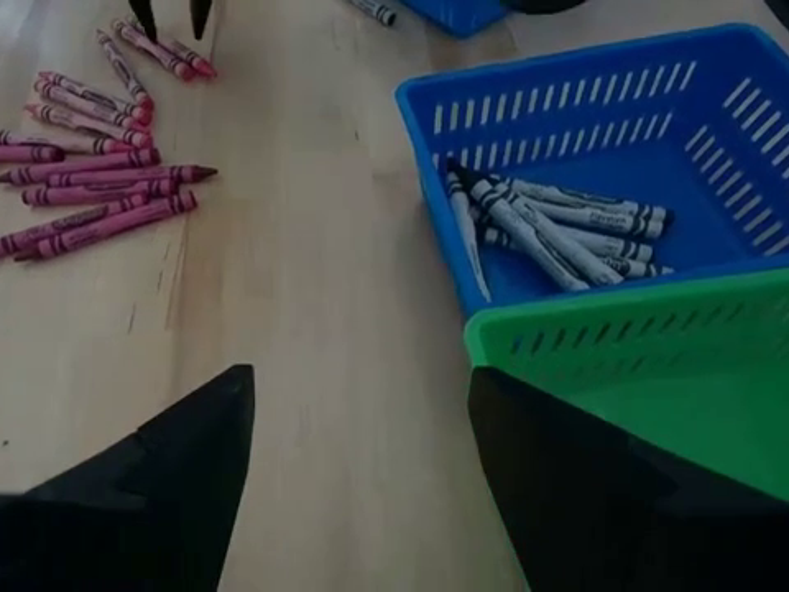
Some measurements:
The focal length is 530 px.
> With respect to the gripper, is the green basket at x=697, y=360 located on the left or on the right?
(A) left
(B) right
(B) right
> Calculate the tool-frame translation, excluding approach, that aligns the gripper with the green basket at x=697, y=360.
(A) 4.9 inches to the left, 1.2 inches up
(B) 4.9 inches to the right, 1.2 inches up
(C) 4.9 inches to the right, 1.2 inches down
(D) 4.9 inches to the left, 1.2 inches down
(C) 4.9 inches to the right, 1.2 inches down
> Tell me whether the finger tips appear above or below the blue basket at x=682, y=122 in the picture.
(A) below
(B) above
(A) below
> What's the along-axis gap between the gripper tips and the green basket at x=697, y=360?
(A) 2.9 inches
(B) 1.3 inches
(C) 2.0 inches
(A) 2.9 inches
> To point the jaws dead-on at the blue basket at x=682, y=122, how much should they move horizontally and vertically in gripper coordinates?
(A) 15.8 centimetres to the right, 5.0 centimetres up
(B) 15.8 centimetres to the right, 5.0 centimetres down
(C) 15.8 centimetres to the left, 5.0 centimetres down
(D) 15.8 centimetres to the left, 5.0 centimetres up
(A) 15.8 centimetres to the right, 5.0 centimetres up
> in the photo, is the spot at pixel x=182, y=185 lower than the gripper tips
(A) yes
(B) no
(B) no
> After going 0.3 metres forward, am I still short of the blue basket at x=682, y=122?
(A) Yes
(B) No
(B) No
